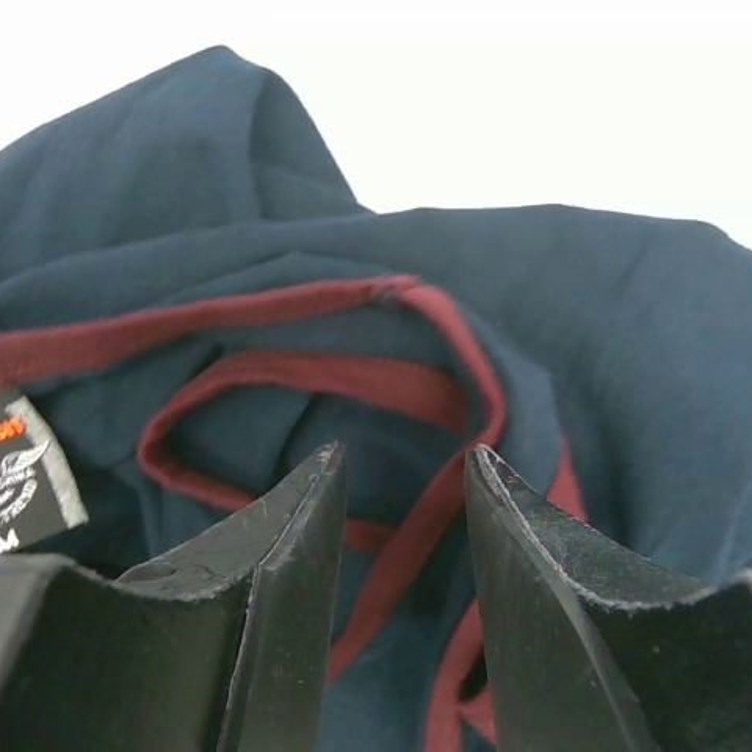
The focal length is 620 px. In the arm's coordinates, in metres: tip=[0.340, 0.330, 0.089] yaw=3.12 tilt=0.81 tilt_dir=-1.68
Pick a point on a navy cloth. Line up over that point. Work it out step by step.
Navy cloth: at (697, 376)
Spot straight below the gripper: (396, 444)
Gap right in the picture ≈ 0.083 m
Gap up in the picture ≈ 0.019 m
Picture right, in the arm's axes = (cos(yaw), sin(yaw)) = (cos(3.12), sin(3.12)) = (-1.000, 0.022)
Picture up, in the arm's axes = (-sin(yaw), cos(yaw)) = (-0.022, -1.000)
Move = gap right · picture right + gap up · picture up = 0.083 · (-1.000, 0.022) + 0.019 · (-0.022, -1.000) = (-0.083, -0.017) m
Goal = tip + move = (0.340, 0.330) + (-0.083, -0.017) = (0.257, 0.313) m
Length of the move = √((-0.083)² + (-0.017)²) = 0.085 m
Lined up already (within 0.02 m)? 0.085 ≥ 0.02, so no
